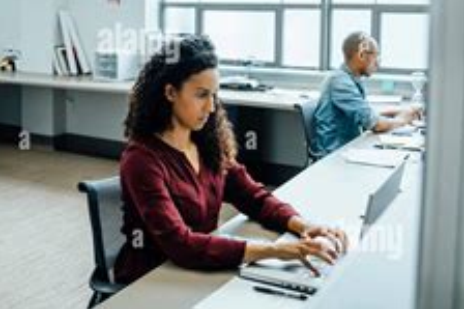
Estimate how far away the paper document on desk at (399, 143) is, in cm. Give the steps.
Endpoints: (374, 142), (423, 144)
Actual size: about 24.8 cm
Apparent size = sqrt((423 - 374)^2 + (144 - 142)^2) = 49 px
Focal length: about 680 px
Depth = focal length * actual size / apparent size = 680 * 24.8 / 49 = 344.2 cm
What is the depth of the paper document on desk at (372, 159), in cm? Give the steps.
Endpoints: (345, 155), (406, 160)
Actual size: about 27.9 cm
Apparent size = sqrt((406 - 345)^2 + (160 - 155)^2) = 61 px
Depth = focal length * actual size / apparent size = 680 * 27.9 / 61 = 311.0 cm
